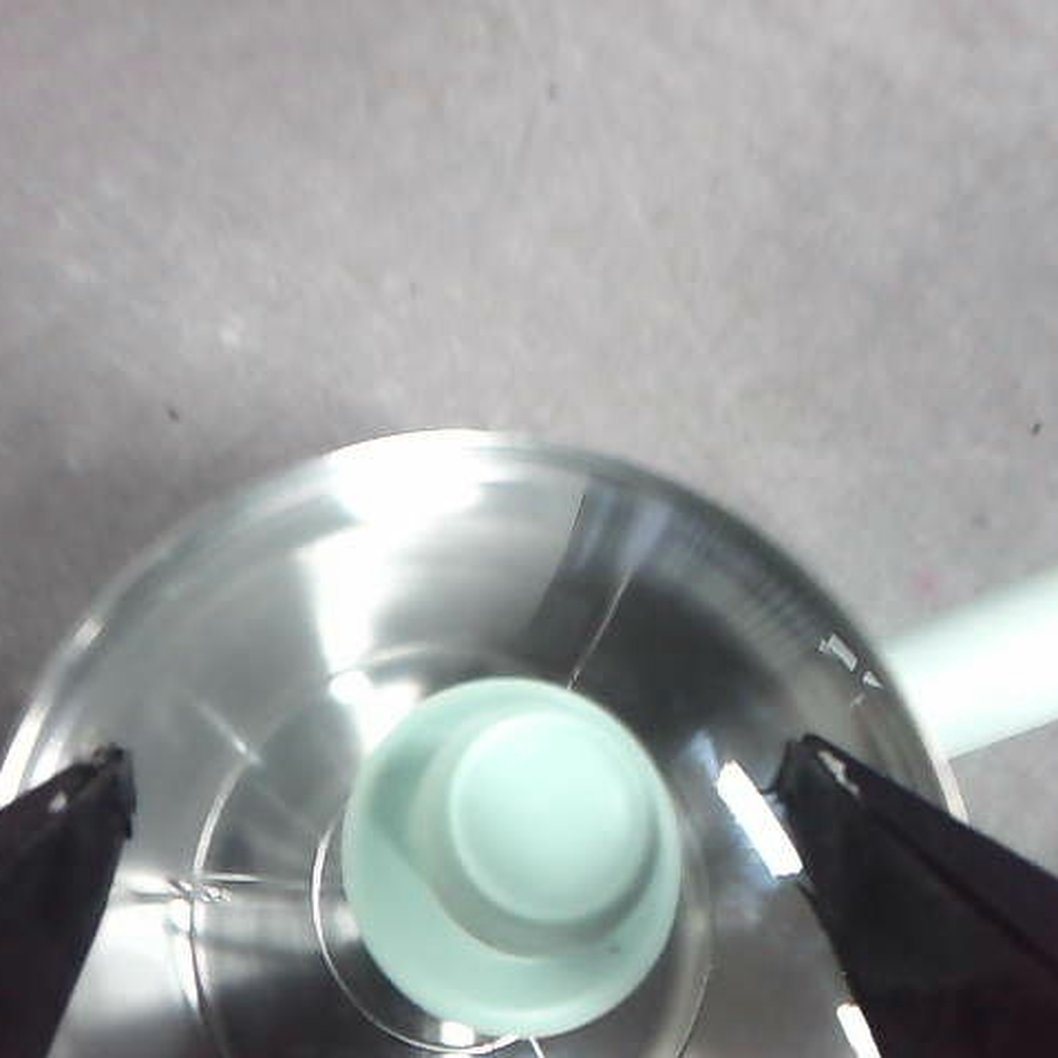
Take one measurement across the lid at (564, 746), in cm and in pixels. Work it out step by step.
Real size ~ 15.2 cm
Edge pixels: (12, 744), (924, 748)
Size in pixels = sqrt((924 - 12)**2 + (748 - 744)**2) = 912 px
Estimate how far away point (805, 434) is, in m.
0.379
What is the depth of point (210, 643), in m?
0.179
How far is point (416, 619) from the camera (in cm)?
20.1
